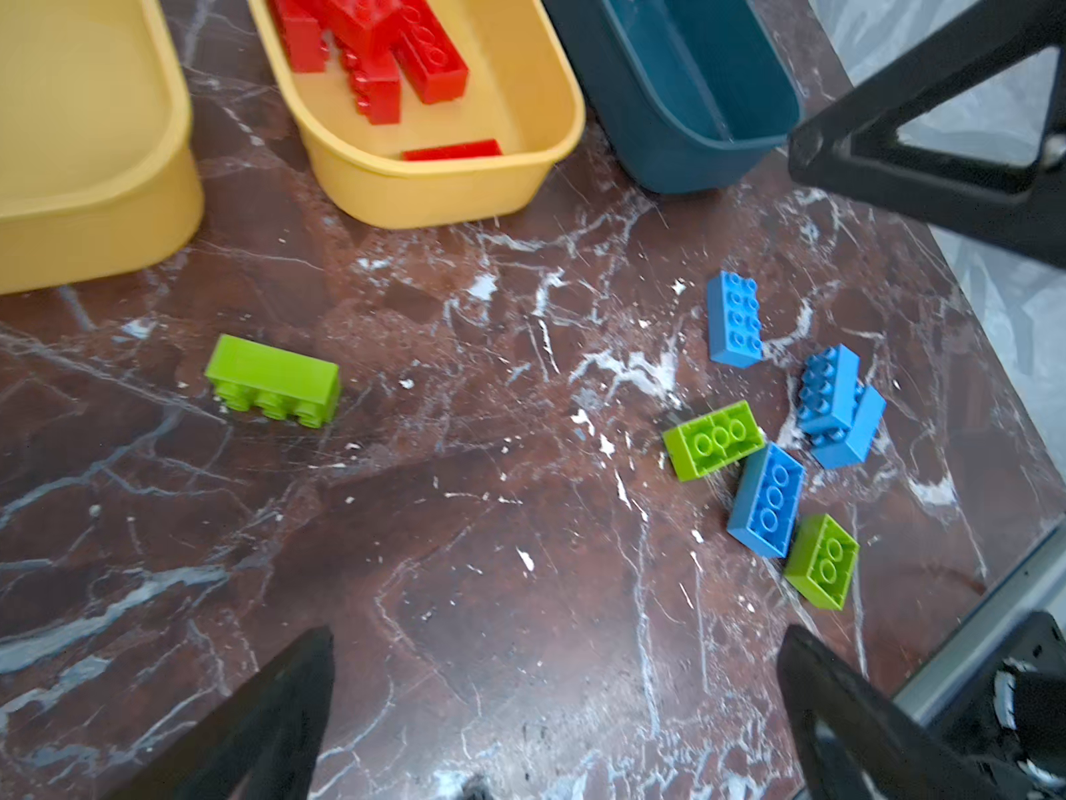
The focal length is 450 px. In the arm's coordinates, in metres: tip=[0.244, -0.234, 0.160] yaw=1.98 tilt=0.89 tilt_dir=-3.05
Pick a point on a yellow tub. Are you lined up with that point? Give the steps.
Yellow tub: at (520, 107)
Where the gripper would land if it went straight down: (442, 614)
Gap right in the image ≈ 0.024 m
Gap up in the image ≈ 0.306 m
Image right, in the arm's axes = (cos(yaw), sin(yaw)) = (cos(1.98), sin(1.98)) = (-0.398, 0.917)
Image up, in the arm's axes = (-sin(yaw), cos(yaw)) = (-0.917, -0.398)
Move = gap right × image right + gap up × image up = 0.024 × (-0.398, 0.917) + 0.306 × (-0.917, -0.398) = (-0.290, -0.100) m
Target = tip + move = (0.244, -0.234) + (-0.290, -0.100) = (-0.046, -0.334) m
Length of the move = √((-0.290)² + (-0.100)²) = 0.307 m
Lined up (within 0.02 m)? 0.307 ≥ 0.02, so no
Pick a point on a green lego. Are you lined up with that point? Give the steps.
Green lego: at (262, 376)
Where the gripper would land if it went straight down: (442, 614)
Gap right in the image ≈ -0.092 m
Gap up in the image ≈ 0.093 m
Image right, in the arm's axes = (cos(yaw), sin(yaw)) = (cos(1.98), sin(1.98)) = (-0.398, 0.917)
Image up, in the arm's axes = (-sin(yaw), cos(yaw)) = (-0.917, -0.398)
Move = gap right × image right + gap up × image up = -0.092 × (-0.398, 0.917) + 0.093 × (-0.917, -0.398) = (-0.049, -0.121) m
Target = tip + move = (0.244, -0.234) + (-0.049, -0.121) = (0.195, -0.355) m
Length of the move = √((-0.049)² + (-0.121)²) = 0.131 m
Lined up (within 0.02 m)? 0.131 ≥ 0.02, so no
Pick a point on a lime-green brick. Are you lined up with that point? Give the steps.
Lime-green brick: at (826, 551)
Where the gripper would land if it went straight down: (442, 614)
Gap right in the image ≈ 0.249 m
Gap up in the image ≈ 0.031 m
Image right, in the arm's axes = (cos(yaw), sin(yaw)) = (cos(1.98), sin(1.98)) = (-0.398, 0.917)
Image up, in the arm's axes = (-sin(yaw), cos(yaw)) = (-0.917, -0.398)
Move = gap right × image right + gap up × image up = 0.249 × (-0.398, 0.917) + 0.031 × (-0.917, -0.398) = (-0.128, 0.216) m
Target = tip + move = (0.244, -0.234) + (-0.128, 0.216) = (0.116, -0.018) m
Length of the move = √((-0.128)² + 0.216²) = 0.251 m
Lined up (within 0.02 m)? 0.251 ≥ 0.02, so no
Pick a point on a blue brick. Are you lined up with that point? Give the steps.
Blue brick: at (764, 512)
Where the gripper would land if it went straight down: (442, 614)
Gap right in the image ≈ 0.197 m
Gap up in the image ≈ 0.052 m
Image right, in the arm's axes = (cos(yaw), sin(yaw)) = (cos(1.98), sin(1.98)) = (-0.398, 0.917)
Image up, in the arm's axes = (-sin(yaw), cos(yaw)) = (-0.917, -0.398)
Move = gap right × image right + gap up × image up = 0.197 × (-0.398, 0.917) + 0.052 × (-0.917, -0.398) = (-0.126, 0.160) m
Target = tip + move = (0.244, -0.234) + (-0.126, 0.160) = (0.118, -0.074) m
Length of the move = √((-0.126)² + 0.160²) = 0.204 m
Lined up (within 0.02 m)? 0.204 ≥ 0.02, so no
